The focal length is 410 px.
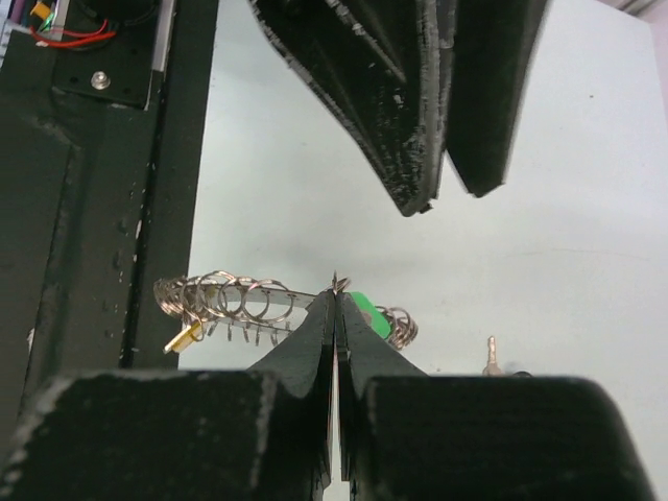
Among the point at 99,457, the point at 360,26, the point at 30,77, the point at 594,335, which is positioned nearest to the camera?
the point at 99,457

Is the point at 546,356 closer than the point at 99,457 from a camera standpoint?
No

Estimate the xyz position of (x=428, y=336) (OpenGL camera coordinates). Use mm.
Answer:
(91, -85, -416)

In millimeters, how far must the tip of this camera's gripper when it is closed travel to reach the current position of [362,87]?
73

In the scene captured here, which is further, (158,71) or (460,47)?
(158,71)

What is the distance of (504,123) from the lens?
0.129 metres

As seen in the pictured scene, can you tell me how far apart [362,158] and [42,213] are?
11.43 inches

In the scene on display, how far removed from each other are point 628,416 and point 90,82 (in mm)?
676

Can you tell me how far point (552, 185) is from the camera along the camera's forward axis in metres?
0.525

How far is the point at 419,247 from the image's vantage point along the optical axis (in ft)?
1.423

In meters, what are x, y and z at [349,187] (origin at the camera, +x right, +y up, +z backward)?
(0.011, 0.067, -0.419)

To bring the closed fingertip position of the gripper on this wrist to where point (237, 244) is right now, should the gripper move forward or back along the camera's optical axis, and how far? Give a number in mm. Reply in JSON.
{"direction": "forward", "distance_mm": 218}

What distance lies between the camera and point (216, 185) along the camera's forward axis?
0.372 meters

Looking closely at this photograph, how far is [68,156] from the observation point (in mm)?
331

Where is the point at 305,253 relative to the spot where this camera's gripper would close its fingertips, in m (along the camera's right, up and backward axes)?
(-0.030, 0.017, -0.238)

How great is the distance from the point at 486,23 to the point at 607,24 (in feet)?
2.333

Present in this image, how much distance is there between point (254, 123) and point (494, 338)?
0.336 meters

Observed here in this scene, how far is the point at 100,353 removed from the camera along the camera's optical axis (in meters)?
0.312

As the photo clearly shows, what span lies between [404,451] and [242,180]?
373 mm

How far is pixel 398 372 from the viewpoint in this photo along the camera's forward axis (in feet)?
0.255

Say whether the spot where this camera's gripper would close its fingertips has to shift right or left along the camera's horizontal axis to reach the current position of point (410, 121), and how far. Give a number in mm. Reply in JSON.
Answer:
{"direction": "right", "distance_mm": 21}

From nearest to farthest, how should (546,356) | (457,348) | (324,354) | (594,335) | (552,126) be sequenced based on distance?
1. (324,354)
2. (457,348)
3. (546,356)
4. (594,335)
5. (552,126)

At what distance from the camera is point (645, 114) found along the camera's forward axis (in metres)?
0.628

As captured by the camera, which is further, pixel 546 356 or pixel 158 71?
pixel 546 356

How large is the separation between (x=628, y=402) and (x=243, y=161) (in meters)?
0.532

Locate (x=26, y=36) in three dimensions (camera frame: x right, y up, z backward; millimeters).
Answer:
(-260, 181, -337)

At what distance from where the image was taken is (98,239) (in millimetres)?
327
